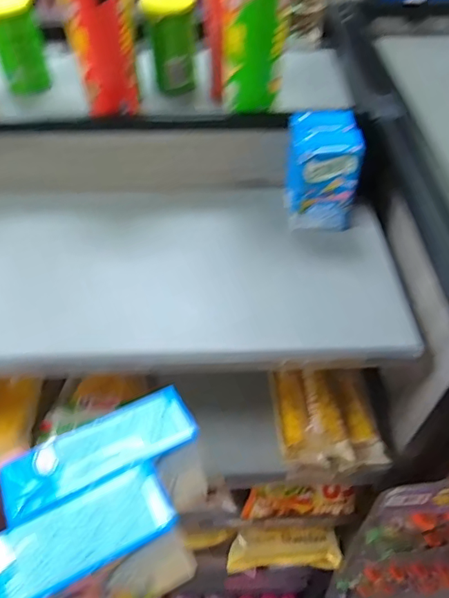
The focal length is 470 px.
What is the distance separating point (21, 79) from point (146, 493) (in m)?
0.644

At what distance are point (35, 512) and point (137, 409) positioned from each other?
0.255 ft

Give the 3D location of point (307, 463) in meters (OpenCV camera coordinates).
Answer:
(0.095, 0.190, 0.548)

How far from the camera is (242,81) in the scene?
536 mm

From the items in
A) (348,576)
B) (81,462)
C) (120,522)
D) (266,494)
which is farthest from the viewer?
(348,576)

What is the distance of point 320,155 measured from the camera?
50.3 centimetres

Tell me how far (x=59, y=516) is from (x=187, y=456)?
0.077m

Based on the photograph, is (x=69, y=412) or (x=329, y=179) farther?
(x=69, y=412)

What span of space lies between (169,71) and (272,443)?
52.5 centimetres

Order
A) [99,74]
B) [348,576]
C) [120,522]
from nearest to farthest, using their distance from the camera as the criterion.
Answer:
[120,522] < [99,74] < [348,576]

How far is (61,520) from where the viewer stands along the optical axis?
237mm

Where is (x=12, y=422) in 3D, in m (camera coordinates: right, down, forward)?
(-0.260, 0.151, 0.580)

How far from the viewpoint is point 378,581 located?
0.719m

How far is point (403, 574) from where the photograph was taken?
72.1 centimetres

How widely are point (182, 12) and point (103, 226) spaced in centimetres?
30.5

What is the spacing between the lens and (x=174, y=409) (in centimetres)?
29.3

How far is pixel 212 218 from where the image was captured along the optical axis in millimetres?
655

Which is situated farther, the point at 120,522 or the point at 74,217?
the point at 74,217

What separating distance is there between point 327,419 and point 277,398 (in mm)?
80

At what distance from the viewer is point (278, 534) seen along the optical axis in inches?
29.29

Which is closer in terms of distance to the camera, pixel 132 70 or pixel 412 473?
pixel 412 473

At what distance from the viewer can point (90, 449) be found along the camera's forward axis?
0.275 meters

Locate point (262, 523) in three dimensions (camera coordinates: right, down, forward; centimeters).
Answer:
(5.7, 33.9, 71.9)
